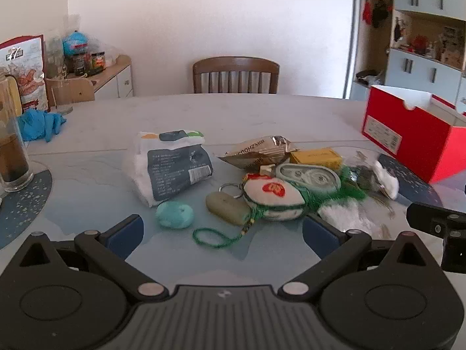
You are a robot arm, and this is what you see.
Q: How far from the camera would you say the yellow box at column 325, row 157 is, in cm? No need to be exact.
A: Somewhere near 32 cm.
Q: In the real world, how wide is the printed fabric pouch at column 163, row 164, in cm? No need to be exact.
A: Close to 8 cm.
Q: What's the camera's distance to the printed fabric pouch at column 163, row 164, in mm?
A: The camera is 279 mm from the printed fabric pouch at column 163, row 164.
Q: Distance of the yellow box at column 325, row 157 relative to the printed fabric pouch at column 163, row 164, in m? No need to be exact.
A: ~0.21 m
